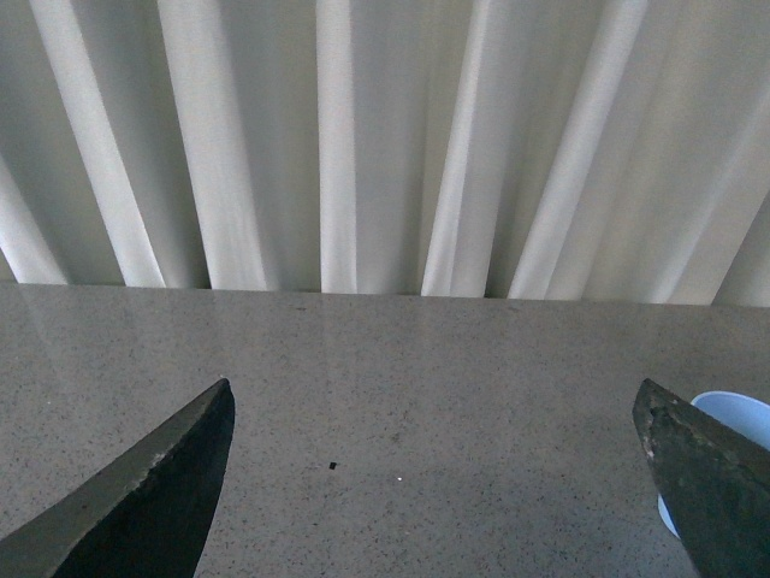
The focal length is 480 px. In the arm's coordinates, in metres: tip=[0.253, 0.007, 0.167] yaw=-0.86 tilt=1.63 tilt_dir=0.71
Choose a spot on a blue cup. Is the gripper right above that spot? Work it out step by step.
Blue cup: at (736, 416)
Where the gripper would land: below the image
Offset right in the image ≈ 0.255 m
Offset up in the image ≈ 0.188 m
Image right, in the arm's axes = (cos(yaw), sin(yaw)) = (cos(-0.86), sin(-0.86)) = (0.652, -0.758)
Image up, in the arm's axes = (-sin(yaw), cos(yaw)) = (0.758, 0.652)
Move = offset right · image right + offset up · image up = 0.255 · (0.652, -0.758) + 0.188 · (0.758, 0.652) = (0.309, -0.071) m
New position = tip + move = (0.253, 0.007) + (0.309, -0.071) = (0.562, -0.064) m
Length of the move = √(0.309² + (-0.071)²) = 0.317 m
Lined up (within 0.02 m)? 0.317 ≥ 0.02, so no
